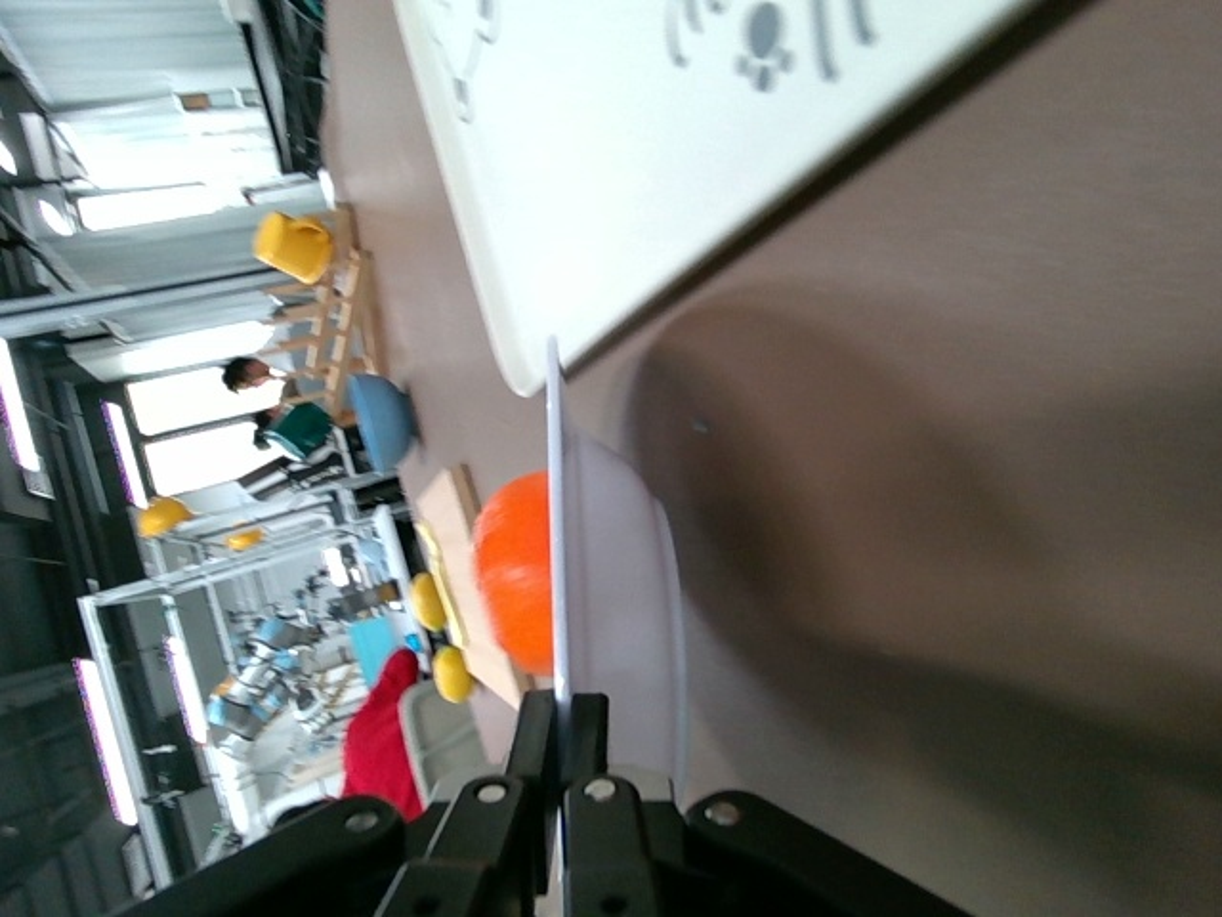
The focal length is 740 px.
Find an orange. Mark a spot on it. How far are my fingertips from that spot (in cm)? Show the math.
Where the fingertips would meet: pixel (567, 730), depth ≈ 16.4 cm
Orange: pixel (510, 539), depth ≈ 22.7 cm
Forward = object depth − fingertip depth = 22.7 − 16.4 = 6.3 cm
Right of the fingertips ≈ -2.1 cm
Down from the fingertips ≈ -3.6 cm
Straight-line distance = √(forward² + right² + down²) = √(6.3² + (-2.1)² + (-3.6)²) = 7.6 cm
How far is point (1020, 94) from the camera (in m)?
0.13
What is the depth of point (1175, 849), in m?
0.14
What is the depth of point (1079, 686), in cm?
14.8
